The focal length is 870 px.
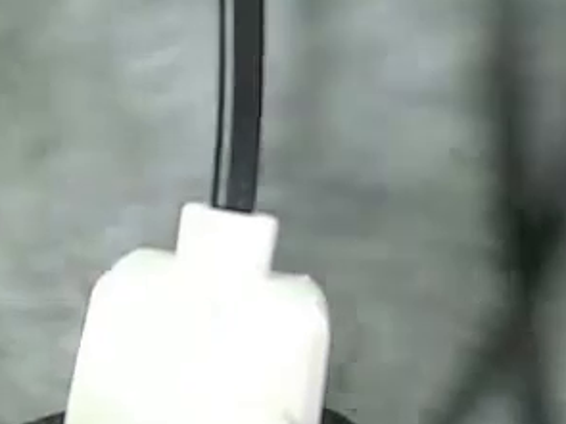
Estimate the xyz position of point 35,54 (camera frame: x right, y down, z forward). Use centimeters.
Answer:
(-3.9, -2.5, 13.7)

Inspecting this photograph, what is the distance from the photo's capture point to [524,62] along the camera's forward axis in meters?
0.14

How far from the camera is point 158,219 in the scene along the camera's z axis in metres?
0.14

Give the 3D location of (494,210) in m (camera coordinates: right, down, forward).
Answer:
(0.034, 0.000, 0.145)

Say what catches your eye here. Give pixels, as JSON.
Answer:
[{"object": "black cord", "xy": [235, 16]}]

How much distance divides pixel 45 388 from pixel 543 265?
86mm

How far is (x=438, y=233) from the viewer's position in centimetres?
14.7

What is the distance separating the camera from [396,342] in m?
0.15

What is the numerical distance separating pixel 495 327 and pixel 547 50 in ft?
0.15

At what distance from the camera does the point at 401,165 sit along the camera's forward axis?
0.475 ft

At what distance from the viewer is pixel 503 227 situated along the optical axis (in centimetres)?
14.5

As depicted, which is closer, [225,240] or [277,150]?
[225,240]

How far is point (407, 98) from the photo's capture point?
143mm

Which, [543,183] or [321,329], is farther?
[543,183]

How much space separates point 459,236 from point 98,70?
0.211ft

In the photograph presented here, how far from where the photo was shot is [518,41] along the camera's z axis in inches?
5.55

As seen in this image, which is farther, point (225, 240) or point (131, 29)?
point (131, 29)

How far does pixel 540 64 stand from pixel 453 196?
2.3 centimetres
